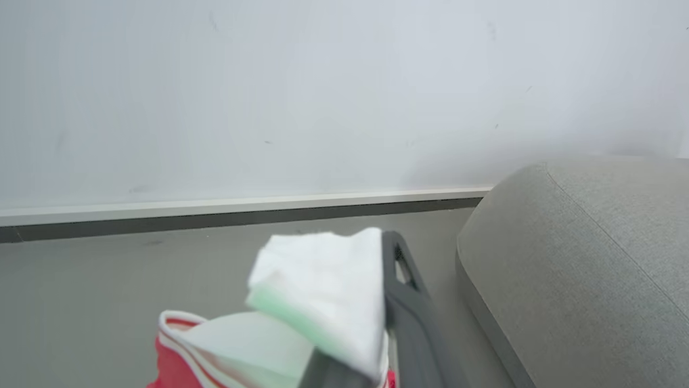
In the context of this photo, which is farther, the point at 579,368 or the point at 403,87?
the point at 403,87

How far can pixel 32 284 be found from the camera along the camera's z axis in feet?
1.708

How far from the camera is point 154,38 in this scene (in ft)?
1.434

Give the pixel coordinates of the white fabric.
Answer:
(325, 294)

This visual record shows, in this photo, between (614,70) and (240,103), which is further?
(614,70)

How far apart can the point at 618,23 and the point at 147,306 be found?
1013 mm

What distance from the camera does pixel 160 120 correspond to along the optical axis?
0.509 meters

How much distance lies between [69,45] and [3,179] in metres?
0.242

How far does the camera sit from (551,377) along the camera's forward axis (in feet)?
1.375

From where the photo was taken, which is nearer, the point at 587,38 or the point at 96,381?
the point at 96,381

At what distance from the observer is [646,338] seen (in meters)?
0.322

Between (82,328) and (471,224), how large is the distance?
637 millimetres

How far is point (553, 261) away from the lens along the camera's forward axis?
42.3cm

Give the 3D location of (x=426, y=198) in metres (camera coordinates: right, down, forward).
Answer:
(0.207, 0.010, 0.816)

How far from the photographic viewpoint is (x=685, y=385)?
286 mm

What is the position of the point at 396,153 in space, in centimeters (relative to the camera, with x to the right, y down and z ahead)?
(11.1, -8.6, 69.5)

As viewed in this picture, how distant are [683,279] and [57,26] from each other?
77.6 cm

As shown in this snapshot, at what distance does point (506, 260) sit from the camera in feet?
1.618
